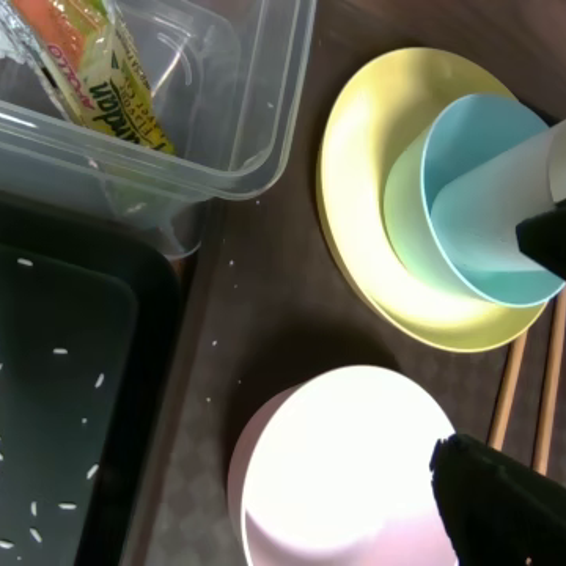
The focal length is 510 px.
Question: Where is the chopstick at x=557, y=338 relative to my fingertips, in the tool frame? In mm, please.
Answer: right: 232 millimeters, down: 109 millimeters and forward: 216 millimeters

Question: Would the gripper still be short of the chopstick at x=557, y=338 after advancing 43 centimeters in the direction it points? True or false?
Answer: false

